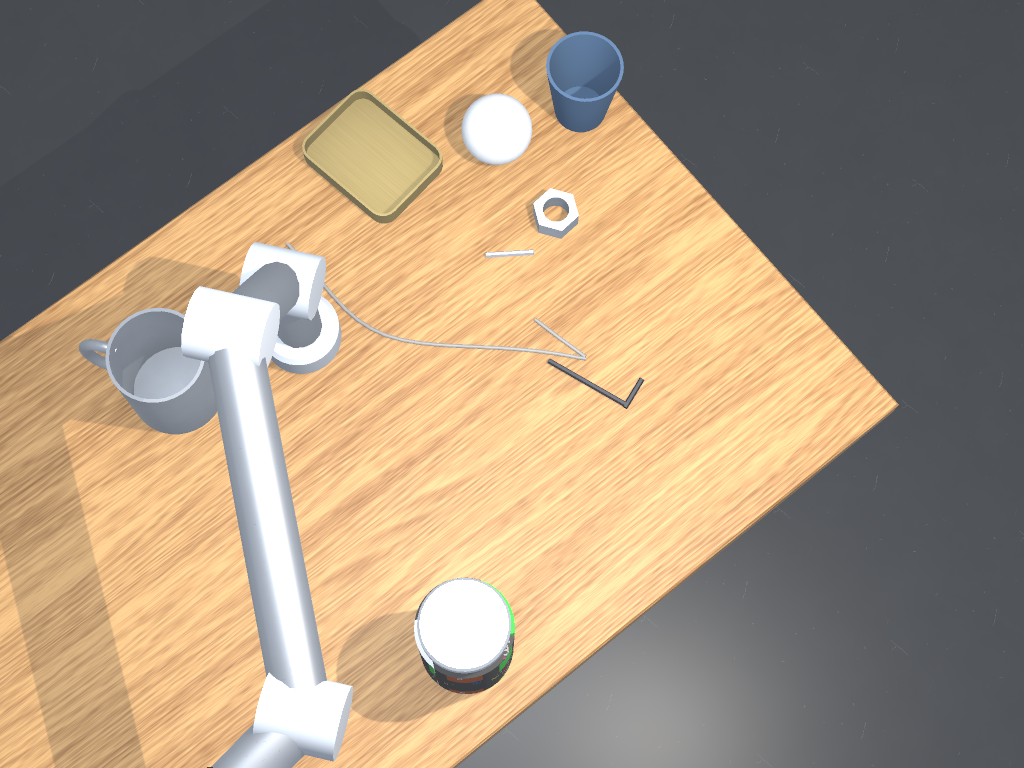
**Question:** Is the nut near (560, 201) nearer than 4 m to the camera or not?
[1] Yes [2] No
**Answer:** 1

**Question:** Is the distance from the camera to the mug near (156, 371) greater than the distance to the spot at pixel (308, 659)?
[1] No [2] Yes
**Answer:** 2

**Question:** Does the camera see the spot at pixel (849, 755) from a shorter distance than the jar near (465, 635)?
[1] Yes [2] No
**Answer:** 2

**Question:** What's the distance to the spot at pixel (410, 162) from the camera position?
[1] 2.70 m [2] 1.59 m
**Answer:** 2

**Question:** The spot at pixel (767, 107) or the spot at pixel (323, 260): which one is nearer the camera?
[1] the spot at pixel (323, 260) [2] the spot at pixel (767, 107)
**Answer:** 1

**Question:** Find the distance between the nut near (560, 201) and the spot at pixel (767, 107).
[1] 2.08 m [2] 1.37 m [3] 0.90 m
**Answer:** 3

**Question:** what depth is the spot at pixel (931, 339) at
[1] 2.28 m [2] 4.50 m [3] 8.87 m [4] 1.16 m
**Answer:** 1

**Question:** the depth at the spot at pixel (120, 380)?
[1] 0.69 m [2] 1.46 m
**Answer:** 2

